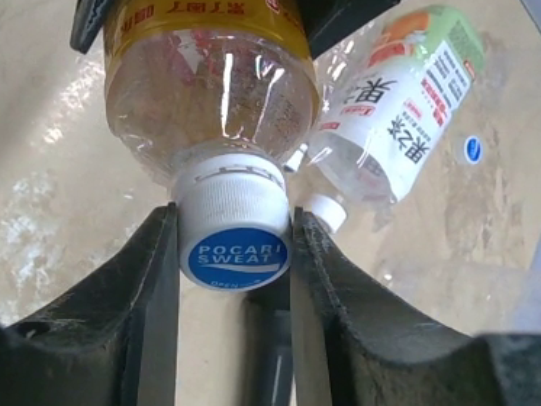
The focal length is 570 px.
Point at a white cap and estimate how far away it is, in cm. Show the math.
Pixel: (232, 200)
Edge pixels: (225, 154), (240, 289)
Span in pixels = √((240 - 225)² + (289 - 154)²) = 136 px
Physical span ≈ 3.5 cm
Depth = focal length × physical span / span in pixels = 570 × 3.5 / 136 = 14.7 cm
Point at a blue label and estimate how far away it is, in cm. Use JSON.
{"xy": [235, 258], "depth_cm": 13.8}
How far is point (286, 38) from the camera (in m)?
0.163
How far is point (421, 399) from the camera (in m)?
0.045
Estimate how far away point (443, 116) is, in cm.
46.5
